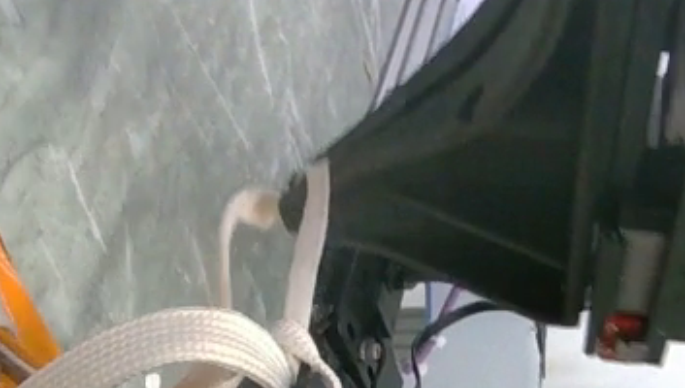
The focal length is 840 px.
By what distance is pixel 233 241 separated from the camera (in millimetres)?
336

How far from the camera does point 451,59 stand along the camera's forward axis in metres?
0.184

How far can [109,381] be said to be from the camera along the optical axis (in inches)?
4.21

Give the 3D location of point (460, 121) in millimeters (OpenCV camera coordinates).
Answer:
(23, -14, 168)

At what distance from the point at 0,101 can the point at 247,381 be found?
0.134 meters

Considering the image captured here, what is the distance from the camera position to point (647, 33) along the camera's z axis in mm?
125

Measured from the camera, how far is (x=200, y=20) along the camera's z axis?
0.330 meters

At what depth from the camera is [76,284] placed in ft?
0.810

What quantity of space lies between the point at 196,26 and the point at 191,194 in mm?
66

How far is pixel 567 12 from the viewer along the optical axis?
128mm

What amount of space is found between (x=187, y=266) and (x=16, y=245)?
8.5 cm

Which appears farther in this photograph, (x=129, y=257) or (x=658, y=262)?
(x=129, y=257)

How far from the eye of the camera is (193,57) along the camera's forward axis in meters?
0.321

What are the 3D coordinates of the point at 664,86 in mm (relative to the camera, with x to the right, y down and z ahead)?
(49, -16, 132)

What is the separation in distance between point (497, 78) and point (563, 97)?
0.016 meters

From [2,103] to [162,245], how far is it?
0.265ft

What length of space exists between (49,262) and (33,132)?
0.037 metres

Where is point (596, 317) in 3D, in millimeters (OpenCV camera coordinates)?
(53, 26, 175)

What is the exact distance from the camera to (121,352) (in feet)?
0.349
